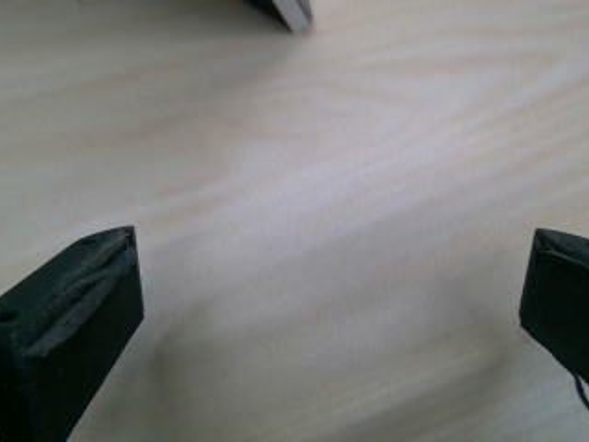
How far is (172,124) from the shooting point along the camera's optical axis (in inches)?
5.29

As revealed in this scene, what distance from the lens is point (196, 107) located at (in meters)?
0.138

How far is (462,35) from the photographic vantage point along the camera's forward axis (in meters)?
0.151

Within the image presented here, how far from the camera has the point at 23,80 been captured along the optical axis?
147 mm

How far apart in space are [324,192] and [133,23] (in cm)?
11.1

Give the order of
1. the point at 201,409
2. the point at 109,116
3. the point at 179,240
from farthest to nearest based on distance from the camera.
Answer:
the point at 109,116, the point at 179,240, the point at 201,409

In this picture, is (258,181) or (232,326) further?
(258,181)

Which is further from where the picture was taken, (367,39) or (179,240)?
(367,39)

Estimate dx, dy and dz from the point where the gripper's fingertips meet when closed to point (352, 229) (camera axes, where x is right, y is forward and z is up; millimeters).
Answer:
(7, 0, 5)

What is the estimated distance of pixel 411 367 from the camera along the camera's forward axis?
0.096 metres

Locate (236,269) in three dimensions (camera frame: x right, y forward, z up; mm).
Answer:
(-16, 109, -13)

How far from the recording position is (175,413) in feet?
0.304

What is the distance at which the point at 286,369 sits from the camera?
9.7 cm

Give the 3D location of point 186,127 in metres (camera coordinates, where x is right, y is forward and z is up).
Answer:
(-0.036, 0.133, 0.031)

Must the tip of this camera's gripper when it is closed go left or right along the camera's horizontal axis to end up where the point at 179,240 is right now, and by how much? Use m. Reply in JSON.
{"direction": "left", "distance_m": 0.042}

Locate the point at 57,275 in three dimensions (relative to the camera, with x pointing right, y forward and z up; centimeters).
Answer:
(-4.1, 6.9, -0.9)

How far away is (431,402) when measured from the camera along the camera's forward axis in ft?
0.302

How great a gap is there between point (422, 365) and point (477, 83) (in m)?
0.099

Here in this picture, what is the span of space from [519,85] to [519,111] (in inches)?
0.49

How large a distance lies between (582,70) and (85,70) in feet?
0.593

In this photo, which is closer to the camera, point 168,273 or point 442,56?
point 168,273

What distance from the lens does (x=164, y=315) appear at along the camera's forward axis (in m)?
0.104

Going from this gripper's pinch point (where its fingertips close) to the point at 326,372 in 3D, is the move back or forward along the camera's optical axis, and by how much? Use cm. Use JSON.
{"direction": "back", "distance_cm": 1.8}

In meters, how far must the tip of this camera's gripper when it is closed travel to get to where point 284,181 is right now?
0.025

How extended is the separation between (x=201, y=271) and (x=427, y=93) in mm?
96

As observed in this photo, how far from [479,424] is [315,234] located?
0.060m

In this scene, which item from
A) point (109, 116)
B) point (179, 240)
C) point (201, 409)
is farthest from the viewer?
point (109, 116)
